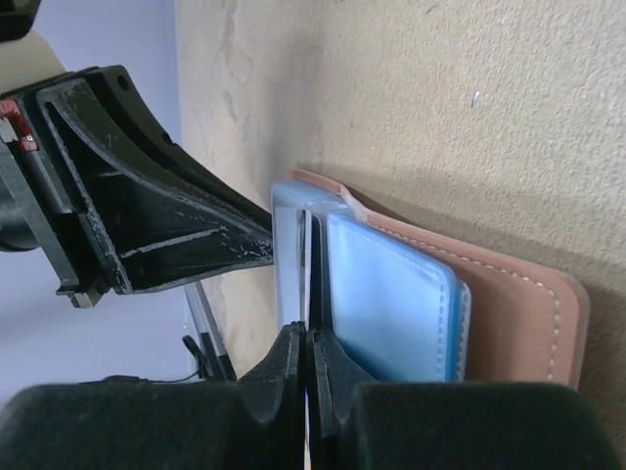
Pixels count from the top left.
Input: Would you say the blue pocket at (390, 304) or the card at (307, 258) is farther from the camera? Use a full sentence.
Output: Comparing the blue pocket at (390, 304) with the card at (307, 258), the object at greater depth is the card.
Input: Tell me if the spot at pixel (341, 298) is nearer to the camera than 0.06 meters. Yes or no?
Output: No.
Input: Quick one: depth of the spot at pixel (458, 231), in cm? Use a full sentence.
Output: Relative to the camera, the spot at pixel (458, 231) sits at a depth of 11.0 centimeters.
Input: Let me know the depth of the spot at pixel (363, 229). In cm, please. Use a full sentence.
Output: Measured from the camera, the spot at pixel (363, 229) is 11.6 centimeters away.
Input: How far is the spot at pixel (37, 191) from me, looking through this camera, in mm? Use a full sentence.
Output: The distance between the lens and the spot at pixel (37, 191) is 179 millimeters.
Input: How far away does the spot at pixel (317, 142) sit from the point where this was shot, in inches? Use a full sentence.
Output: The spot at pixel (317, 142) lies at roughly 7.2 inches from the camera.
